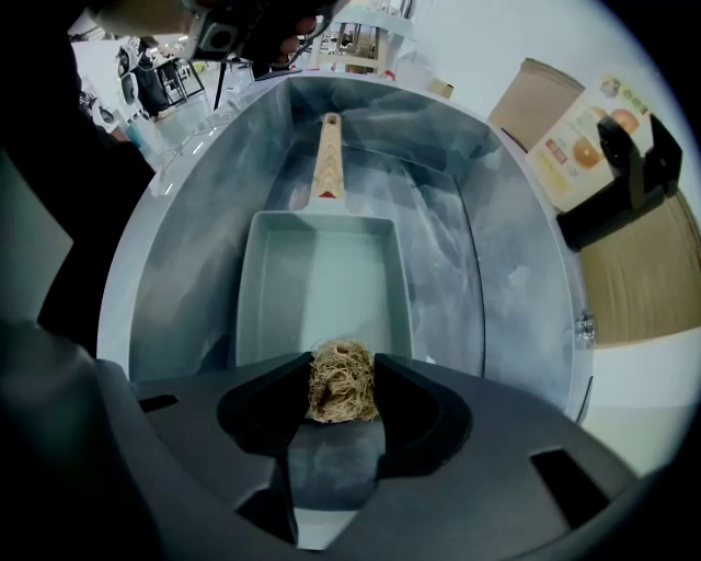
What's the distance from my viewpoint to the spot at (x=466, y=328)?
Roughly 20.0 centimetres.
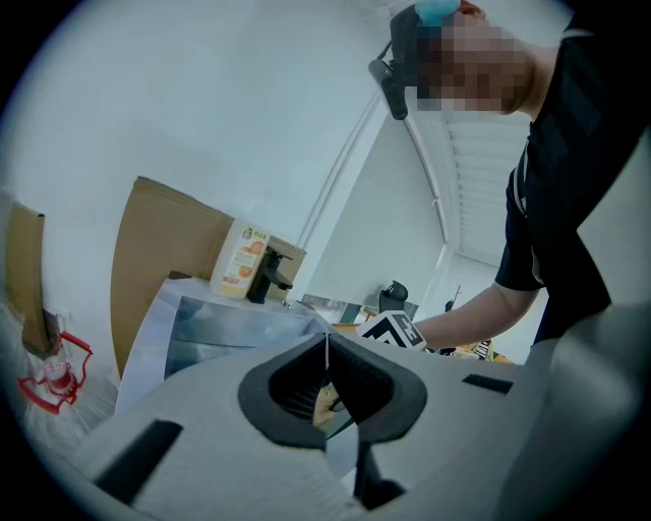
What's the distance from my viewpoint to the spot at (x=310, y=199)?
Roughly 60.4 centimetres.
